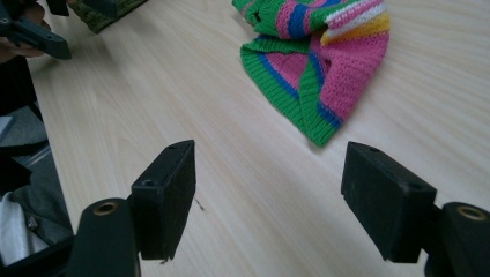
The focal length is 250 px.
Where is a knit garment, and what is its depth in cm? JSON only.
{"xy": [318, 64], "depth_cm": 20.8}
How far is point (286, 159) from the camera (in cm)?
19.2
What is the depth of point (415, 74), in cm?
19.8
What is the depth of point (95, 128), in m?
0.27
